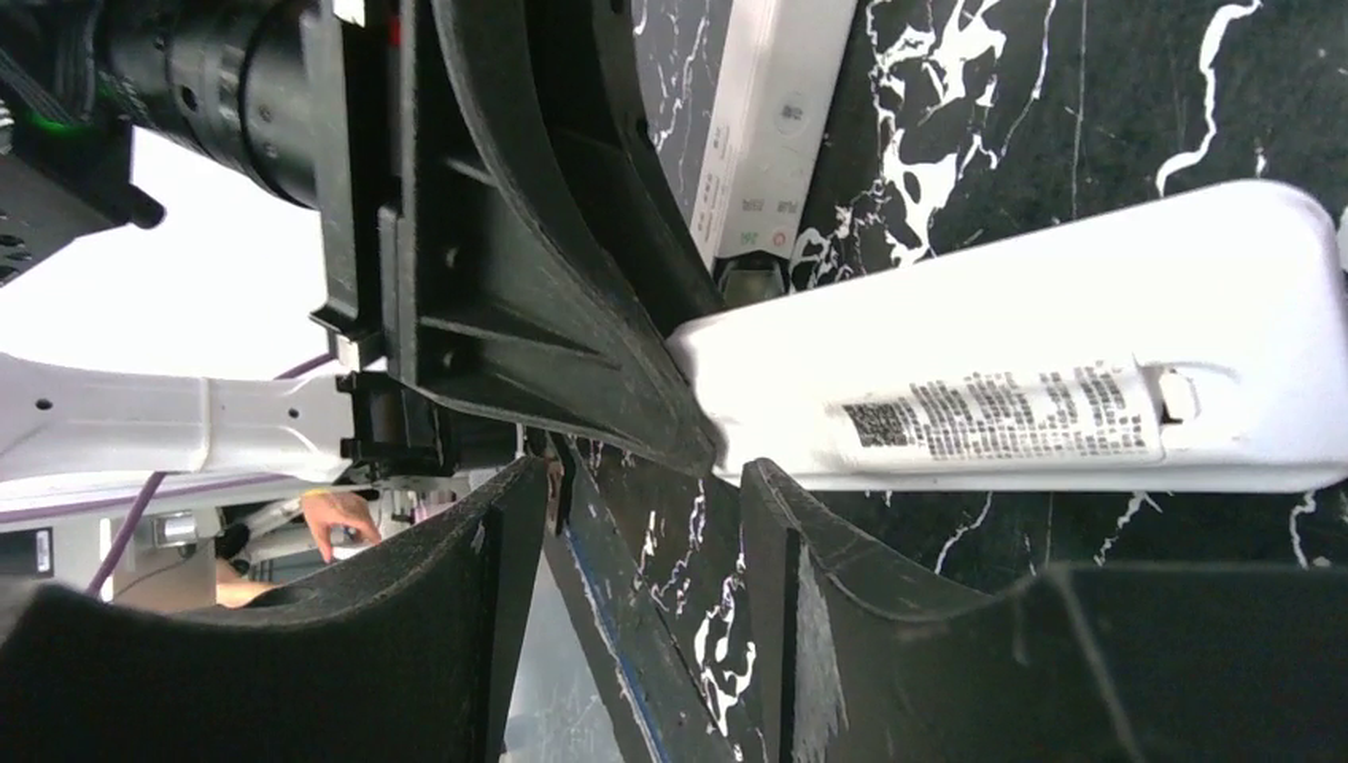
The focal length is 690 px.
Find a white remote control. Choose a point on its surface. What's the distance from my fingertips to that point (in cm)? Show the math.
Where the fingertips would meet: at (638, 470), depth: about 14.9 cm
White remote control: at (774, 127), depth: about 20.6 cm
Forward = object depth - fingertip depth = 20.6 - 14.9 = 5.7 cm
Right of the fingertips: about 3.8 cm
Down from the fingertips: about -9.6 cm
Straight-line distance = sqrt(forward^2 + right^2 + down^2) = sqrt(5.7^2 + 3.8^2 + (-9.6)^2) = 11.8 cm
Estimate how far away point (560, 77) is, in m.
0.17
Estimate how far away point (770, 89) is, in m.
0.20
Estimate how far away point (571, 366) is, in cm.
17.3
